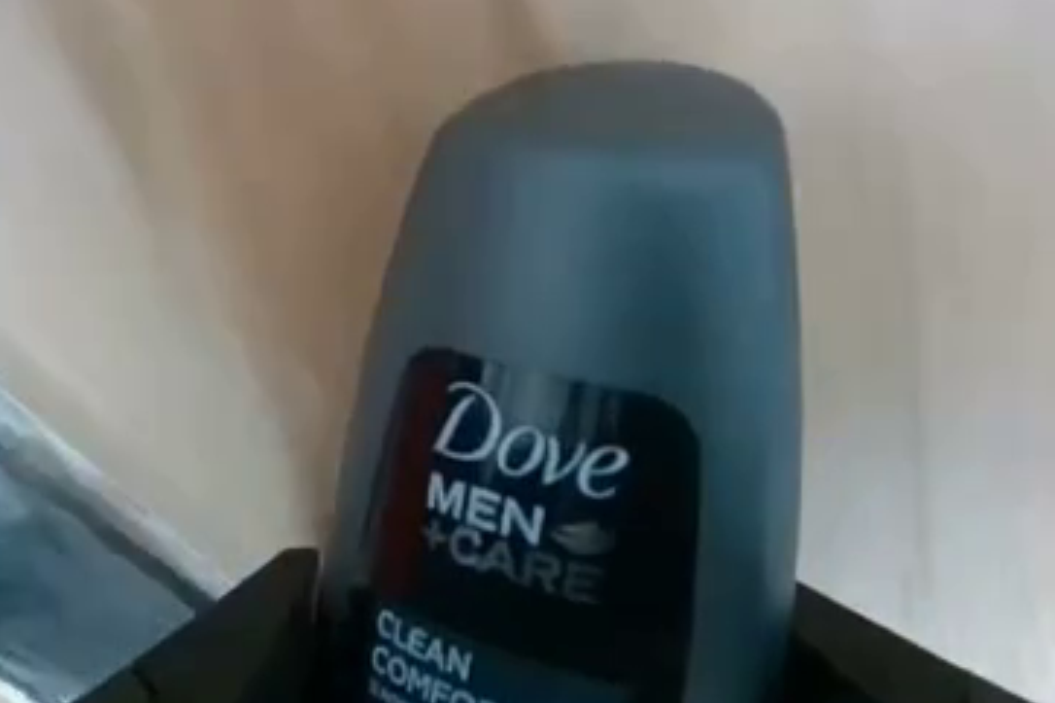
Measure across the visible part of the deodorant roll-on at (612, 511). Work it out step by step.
Real size ≈ 3.9 cm
Edges: (339, 498), (796, 520)
Size in pixels = √((796 − 339)² + (520 − 498)²) = 458 px
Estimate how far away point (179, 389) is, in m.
0.102
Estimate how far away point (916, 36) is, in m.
0.079
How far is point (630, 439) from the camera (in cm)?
7.1
